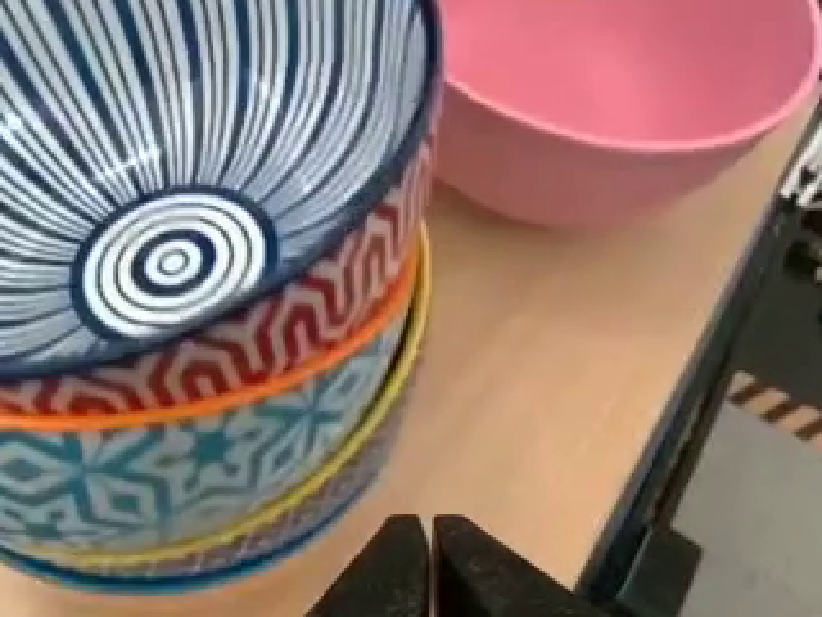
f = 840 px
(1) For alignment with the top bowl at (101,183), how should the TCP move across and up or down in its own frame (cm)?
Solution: 7.2 cm left; 3.8 cm up
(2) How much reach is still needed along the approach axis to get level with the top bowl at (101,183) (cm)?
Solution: roughly 11.3 cm
